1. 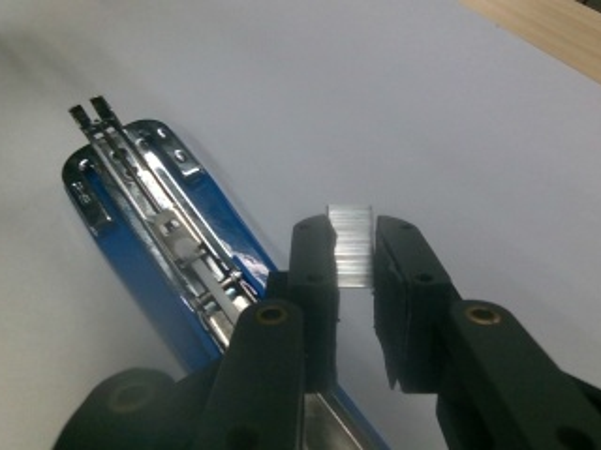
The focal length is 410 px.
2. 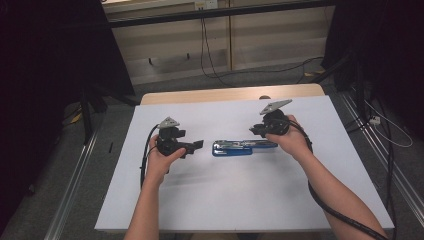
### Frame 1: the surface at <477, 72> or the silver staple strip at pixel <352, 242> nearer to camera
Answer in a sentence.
Between the surface at <477, 72> and the silver staple strip at pixel <352, 242>, the one more in the foreground is the silver staple strip at pixel <352, 242>.

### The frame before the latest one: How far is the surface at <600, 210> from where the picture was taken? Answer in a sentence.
The camera sees the surface at <600, 210> at a depth of 7.2 inches.

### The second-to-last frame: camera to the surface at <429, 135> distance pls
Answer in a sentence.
The camera sees the surface at <429, 135> at a depth of 8.3 inches.

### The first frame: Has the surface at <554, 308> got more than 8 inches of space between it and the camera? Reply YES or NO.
NO

